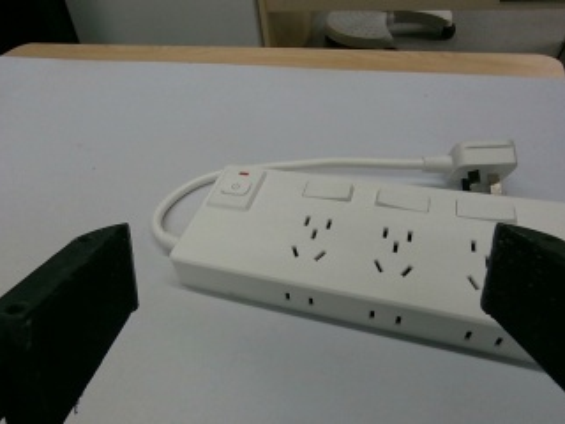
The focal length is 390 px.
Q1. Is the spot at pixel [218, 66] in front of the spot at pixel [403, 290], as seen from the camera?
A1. no

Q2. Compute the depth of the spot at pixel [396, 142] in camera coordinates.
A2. 12.0 in

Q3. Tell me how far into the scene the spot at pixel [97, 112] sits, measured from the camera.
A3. 15.7 in

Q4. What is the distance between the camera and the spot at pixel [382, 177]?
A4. 10.9 in

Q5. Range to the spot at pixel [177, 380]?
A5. 7.4 in

